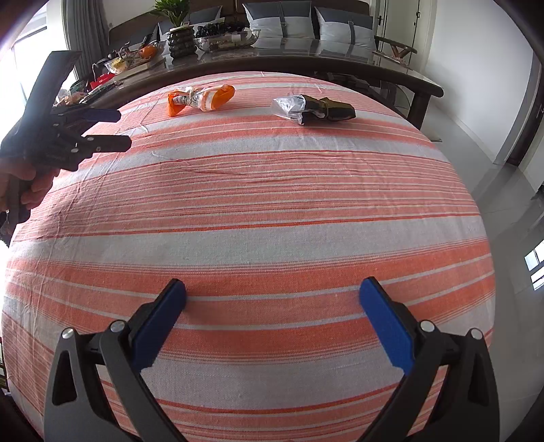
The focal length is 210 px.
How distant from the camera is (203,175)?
16.7 cm

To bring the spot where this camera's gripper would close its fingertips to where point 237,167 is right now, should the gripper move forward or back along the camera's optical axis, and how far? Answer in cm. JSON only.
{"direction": "forward", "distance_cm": 4.3}

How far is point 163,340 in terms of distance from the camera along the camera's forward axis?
0.252ft

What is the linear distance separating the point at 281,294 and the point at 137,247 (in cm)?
10.4

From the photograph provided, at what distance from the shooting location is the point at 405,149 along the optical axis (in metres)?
0.195

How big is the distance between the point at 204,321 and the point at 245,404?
5.1 centimetres

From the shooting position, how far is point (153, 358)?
0.064 metres

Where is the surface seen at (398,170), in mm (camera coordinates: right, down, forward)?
(124, -53, 172)

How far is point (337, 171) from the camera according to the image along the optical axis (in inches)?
6.61

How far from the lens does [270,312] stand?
0.105 meters

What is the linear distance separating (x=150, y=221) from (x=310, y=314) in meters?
0.129

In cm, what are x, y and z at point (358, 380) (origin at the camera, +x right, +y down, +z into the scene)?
(4.6, 8.1, 8.0)

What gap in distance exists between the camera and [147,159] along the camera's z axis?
0.613 feet

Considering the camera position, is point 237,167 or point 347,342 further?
point 237,167

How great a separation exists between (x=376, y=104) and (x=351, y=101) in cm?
4.8

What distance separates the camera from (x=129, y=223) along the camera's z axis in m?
0.138

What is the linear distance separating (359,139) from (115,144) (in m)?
0.256

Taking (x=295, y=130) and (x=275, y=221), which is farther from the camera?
(x=295, y=130)

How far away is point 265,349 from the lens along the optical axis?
9.3cm

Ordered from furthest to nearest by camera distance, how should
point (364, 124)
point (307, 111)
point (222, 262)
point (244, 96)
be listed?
point (244, 96) → point (364, 124) → point (307, 111) → point (222, 262)

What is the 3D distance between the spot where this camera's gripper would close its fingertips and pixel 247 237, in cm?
3.3

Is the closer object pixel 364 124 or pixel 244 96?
pixel 364 124

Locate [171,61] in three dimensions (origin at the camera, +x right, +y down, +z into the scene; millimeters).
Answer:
(-339, -555, 486)

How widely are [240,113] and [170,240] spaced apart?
0.186 m

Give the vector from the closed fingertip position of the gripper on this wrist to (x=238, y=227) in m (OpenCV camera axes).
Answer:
(-0.023, -0.035, 0.007)

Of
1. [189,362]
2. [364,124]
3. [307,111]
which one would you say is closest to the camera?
[189,362]

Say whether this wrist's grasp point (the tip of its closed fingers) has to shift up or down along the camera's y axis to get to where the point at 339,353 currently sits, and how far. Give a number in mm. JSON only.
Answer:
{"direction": "down", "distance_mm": 30}
